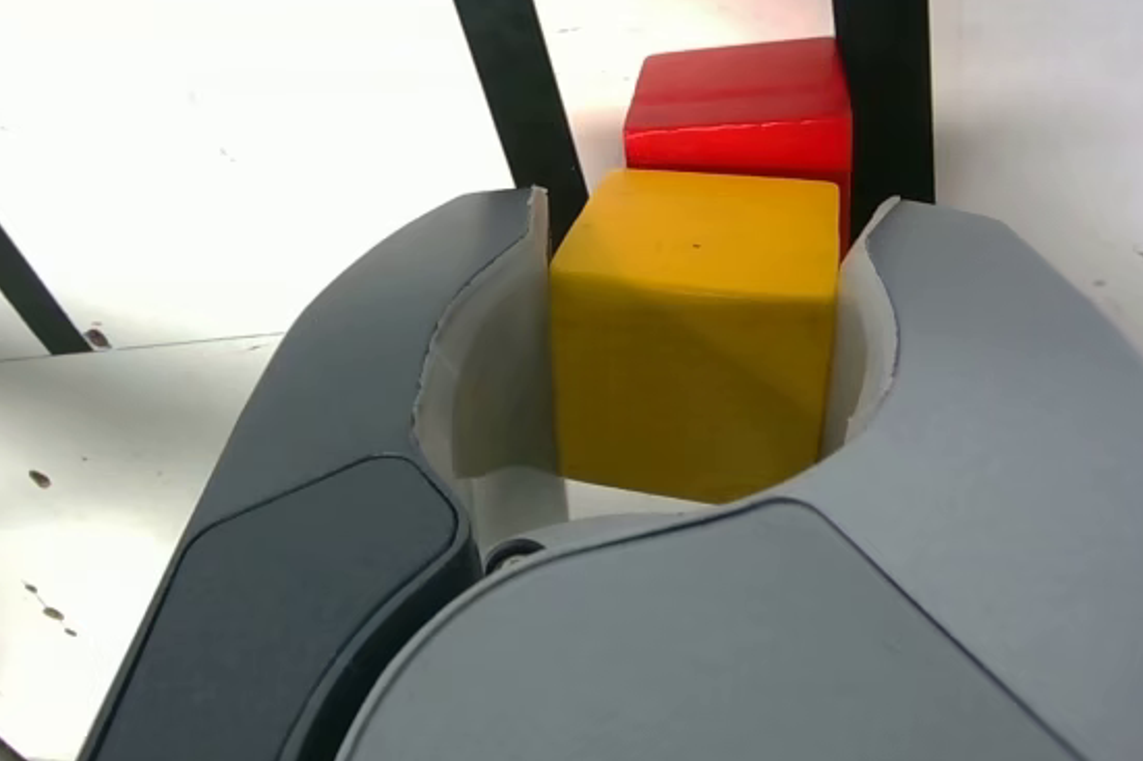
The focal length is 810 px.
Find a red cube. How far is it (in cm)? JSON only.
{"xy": [745, 123], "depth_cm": 14.2}
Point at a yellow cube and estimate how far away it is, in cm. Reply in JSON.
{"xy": [700, 328], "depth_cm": 11.3}
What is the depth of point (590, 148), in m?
0.20
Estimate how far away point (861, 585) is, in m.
0.06
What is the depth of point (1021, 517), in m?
0.06
